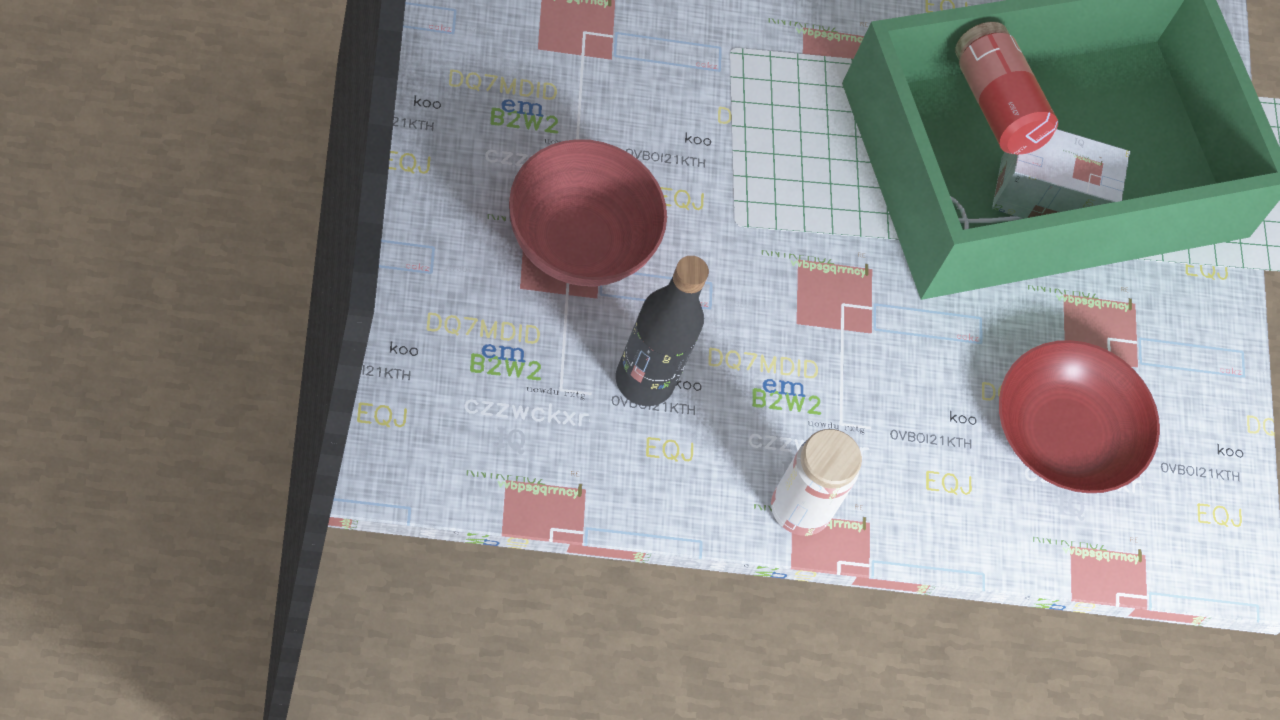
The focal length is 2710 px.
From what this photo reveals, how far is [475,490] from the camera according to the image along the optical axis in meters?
2.575

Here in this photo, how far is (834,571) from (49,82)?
150.8cm

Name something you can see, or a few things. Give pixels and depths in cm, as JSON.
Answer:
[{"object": "bottle", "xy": [663, 336], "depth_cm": 252.0}, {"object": "box", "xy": [1060, 177], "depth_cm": 274.8}]

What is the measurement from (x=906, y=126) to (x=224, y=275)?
3.803ft

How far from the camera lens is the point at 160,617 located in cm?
331.6

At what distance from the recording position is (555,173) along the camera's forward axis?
271.1cm

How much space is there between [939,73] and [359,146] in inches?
30.00

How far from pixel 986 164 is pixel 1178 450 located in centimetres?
36.1

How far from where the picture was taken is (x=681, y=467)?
8.614 ft

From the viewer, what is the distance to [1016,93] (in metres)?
2.714

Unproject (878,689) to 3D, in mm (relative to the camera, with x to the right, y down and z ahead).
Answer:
(303, 419, 3449)

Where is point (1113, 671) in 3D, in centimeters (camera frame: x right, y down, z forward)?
(61.4, 40.4, 352.1)

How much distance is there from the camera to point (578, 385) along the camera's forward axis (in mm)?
2643

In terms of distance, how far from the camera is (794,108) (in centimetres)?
282.8

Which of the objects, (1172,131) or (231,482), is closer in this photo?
(1172,131)

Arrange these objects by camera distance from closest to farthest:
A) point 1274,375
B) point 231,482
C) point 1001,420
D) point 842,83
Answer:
point 1001,420 < point 842,83 < point 231,482 < point 1274,375

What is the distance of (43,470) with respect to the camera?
3.370 metres

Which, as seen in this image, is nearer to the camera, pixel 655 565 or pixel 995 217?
pixel 995 217
